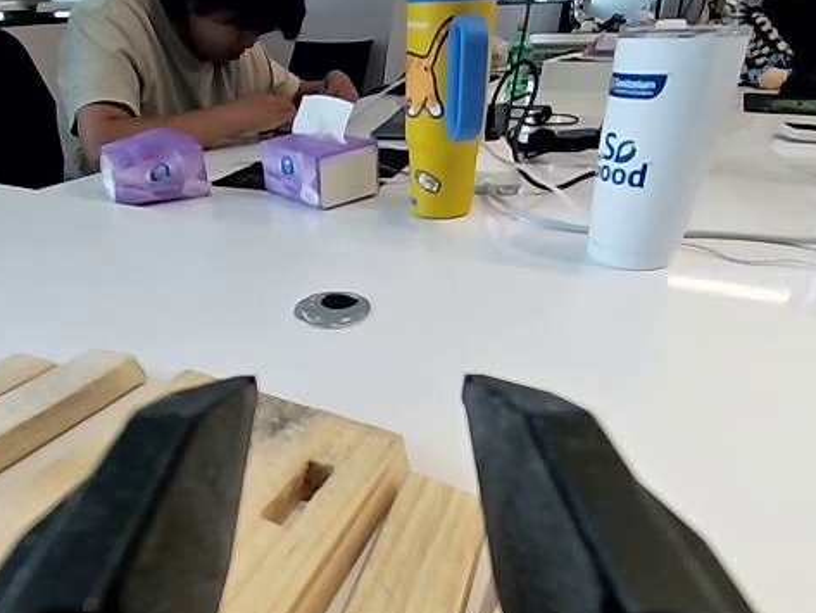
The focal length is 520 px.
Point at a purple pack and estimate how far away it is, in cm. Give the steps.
Position in the image: (157, 166)
Edge pixels: (102, 174), (204, 159)
Span in the image = √((204 - 102)² + (174 - 159)²) = 103 px
True span ≈ 12.5 cm
Depth = focal length × true span / span in the image = 520 × 12.5 / 103 = 63.1 cm
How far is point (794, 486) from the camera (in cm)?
22.9
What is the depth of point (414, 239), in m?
0.518
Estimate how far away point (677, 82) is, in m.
0.351
